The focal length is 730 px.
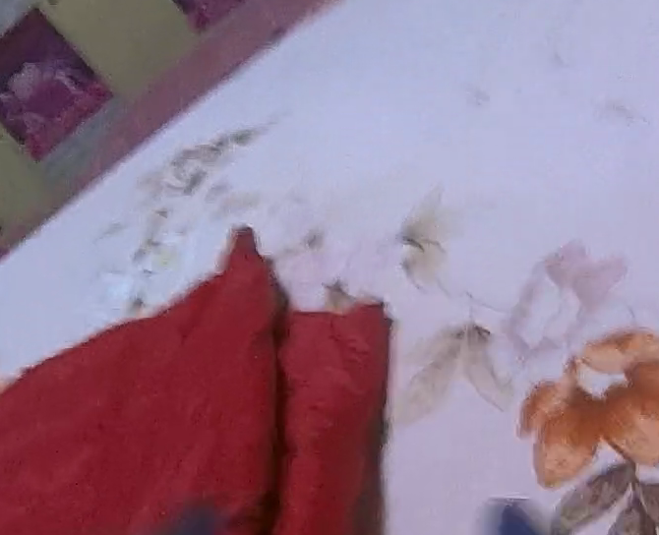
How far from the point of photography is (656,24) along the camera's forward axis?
0.337 m

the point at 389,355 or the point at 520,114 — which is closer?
the point at 389,355

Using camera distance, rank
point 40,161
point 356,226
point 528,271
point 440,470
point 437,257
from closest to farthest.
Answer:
1. point 440,470
2. point 528,271
3. point 437,257
4. point 356,226
5. point 40,161

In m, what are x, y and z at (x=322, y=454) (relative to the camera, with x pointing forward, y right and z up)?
(0.224, -0.003, -0.058)

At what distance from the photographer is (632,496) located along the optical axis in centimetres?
18.1

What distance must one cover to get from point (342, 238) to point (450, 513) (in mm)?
182

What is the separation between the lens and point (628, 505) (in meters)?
0.180

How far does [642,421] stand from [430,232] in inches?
5.95

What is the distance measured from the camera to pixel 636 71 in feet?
1.044

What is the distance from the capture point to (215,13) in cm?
246.2

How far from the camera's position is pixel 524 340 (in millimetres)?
247

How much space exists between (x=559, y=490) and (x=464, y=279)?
0.365 ft

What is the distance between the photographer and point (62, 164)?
2.593 m

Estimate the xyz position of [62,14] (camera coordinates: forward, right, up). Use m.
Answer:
(2.343, -0.929, 0.896)

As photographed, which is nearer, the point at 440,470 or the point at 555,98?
the point at 440,470

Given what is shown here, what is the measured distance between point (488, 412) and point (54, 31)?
8.265 ft

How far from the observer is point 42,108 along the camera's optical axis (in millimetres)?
2482

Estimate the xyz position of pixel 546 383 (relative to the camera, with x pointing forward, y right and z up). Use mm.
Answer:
(227, 70, -37)

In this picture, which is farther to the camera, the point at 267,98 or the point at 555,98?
the point at 267,98

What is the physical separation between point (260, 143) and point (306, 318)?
0.250m

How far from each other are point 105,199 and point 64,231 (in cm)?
5.4

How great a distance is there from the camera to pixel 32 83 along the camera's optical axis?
2.427 m

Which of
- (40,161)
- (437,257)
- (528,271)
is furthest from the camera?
(40,161)
